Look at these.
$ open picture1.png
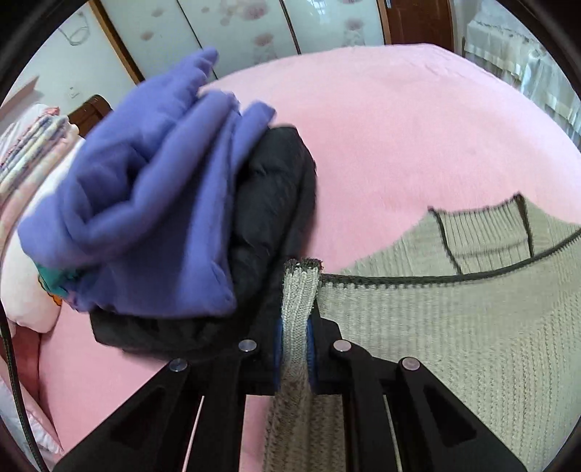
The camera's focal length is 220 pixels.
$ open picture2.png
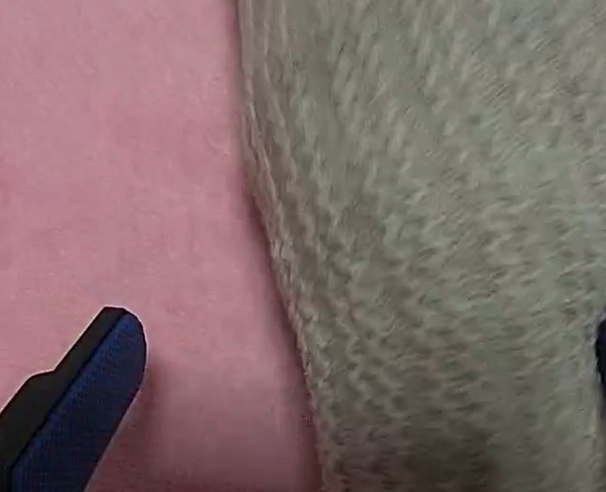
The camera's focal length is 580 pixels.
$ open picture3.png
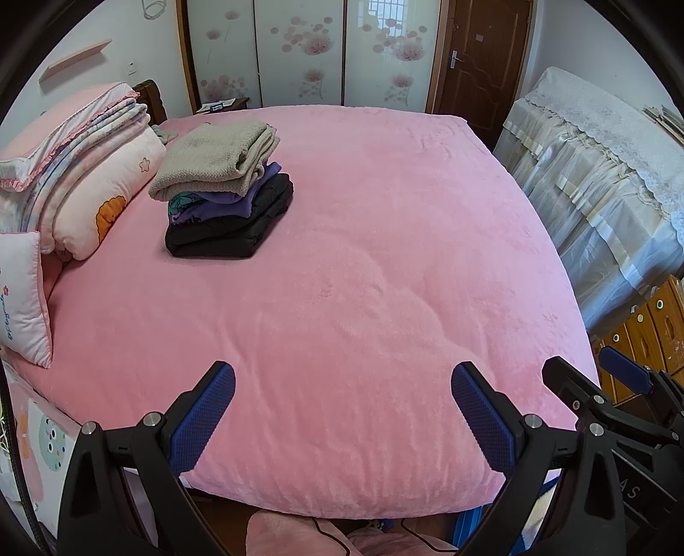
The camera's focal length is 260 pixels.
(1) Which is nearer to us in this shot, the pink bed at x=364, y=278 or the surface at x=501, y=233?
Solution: The pink bed at x=364, y=278.
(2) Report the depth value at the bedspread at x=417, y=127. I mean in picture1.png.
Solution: 28.0 centimetres.
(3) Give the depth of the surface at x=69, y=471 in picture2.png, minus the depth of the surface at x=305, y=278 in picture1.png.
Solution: -2.2 centimetres.
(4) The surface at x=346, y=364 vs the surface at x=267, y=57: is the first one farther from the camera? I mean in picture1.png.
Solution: No.
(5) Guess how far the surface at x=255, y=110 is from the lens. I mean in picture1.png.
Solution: 18.8 centimetres.
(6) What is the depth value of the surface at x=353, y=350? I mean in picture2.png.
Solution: 12.0 centimetres.
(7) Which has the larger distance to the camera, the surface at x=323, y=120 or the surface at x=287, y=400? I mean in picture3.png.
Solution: The surface at x=323, y=120.
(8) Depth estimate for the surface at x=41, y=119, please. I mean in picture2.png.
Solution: 15.6 centimetres.
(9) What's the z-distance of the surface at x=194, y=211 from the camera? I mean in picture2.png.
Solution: 15.4 centimetres.
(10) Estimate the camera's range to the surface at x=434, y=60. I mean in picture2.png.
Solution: 13.2 centimetres.
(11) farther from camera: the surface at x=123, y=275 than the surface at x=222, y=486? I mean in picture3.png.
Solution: Yes.
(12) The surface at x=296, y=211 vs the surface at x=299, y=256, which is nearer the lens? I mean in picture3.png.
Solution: The surface at x=299, y=256.
